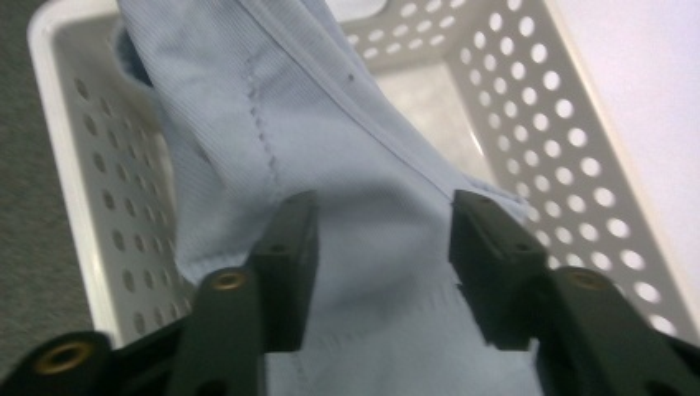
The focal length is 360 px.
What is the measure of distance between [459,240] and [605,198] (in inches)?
4.45

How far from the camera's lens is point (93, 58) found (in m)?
0.141

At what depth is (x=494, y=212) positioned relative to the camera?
90 millimetres

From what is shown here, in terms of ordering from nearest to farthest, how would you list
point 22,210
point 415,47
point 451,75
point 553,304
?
point 553,304 < point 415,47 < point 451,75 < point 22,210

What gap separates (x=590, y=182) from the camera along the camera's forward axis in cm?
16.8

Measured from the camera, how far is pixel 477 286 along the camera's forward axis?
0.083m

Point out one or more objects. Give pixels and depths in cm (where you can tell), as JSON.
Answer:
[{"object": "cloth", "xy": [331, 124]}, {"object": "basket", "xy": [529, 106], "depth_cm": 18.9}]

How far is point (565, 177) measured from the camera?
0.180m

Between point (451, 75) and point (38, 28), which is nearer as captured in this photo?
point (38, 28)

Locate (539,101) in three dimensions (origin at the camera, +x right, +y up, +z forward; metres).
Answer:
(0.098, 0.049, 0.182)

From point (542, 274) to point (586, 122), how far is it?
0.124 metres

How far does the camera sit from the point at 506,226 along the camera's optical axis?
83 millimetres

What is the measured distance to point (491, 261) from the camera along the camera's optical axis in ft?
0.251

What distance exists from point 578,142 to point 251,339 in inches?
6.86

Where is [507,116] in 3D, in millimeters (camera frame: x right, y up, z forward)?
(92, 47, 205)

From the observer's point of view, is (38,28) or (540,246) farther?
(38,28)

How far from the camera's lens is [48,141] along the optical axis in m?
0.836
